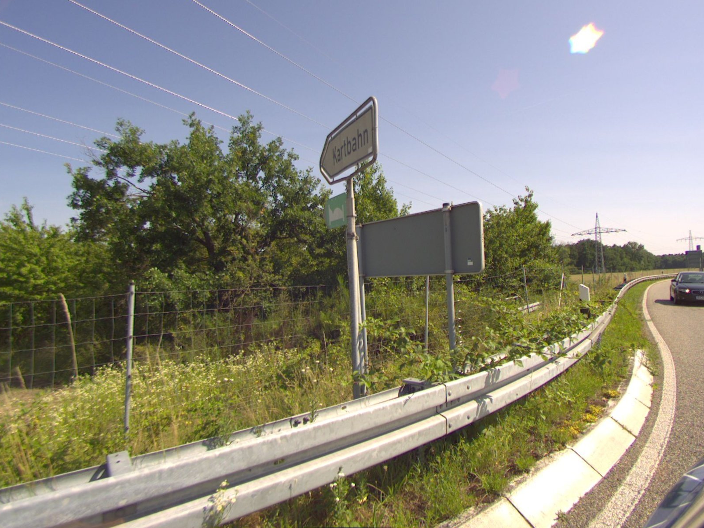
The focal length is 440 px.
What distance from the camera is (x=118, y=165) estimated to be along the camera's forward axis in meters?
12.9

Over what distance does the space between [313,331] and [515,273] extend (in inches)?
630

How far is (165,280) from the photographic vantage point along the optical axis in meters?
12.3

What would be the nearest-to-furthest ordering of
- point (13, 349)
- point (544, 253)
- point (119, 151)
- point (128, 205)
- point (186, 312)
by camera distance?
point (186, 312), point (119, 151), point (128, 205), point (13, 349), point (544, 253)

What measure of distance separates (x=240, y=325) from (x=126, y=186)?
6084 mm

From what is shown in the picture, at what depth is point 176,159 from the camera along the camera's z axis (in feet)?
41.1

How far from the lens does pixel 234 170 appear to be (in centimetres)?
1317

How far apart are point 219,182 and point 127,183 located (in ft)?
9.01

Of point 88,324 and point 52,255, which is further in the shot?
point 52,255

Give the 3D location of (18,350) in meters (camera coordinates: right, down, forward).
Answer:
(-13.29, 3.34, 17.30)

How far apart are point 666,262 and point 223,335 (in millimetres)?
64428

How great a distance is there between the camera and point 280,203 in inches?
516

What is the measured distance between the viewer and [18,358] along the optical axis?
1541cm

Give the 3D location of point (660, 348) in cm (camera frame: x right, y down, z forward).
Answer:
(544, 143, 778)

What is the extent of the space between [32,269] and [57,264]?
5.45ft

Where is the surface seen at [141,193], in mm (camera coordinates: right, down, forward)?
(-6796, -2203, 14041)

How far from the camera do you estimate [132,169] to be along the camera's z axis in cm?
1375

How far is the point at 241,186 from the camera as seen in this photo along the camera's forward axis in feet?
44.6

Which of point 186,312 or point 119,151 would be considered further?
point 119,151

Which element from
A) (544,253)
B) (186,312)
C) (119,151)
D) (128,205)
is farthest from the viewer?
(544,253)

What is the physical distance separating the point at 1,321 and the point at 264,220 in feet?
37.3

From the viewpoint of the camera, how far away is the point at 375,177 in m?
14.4
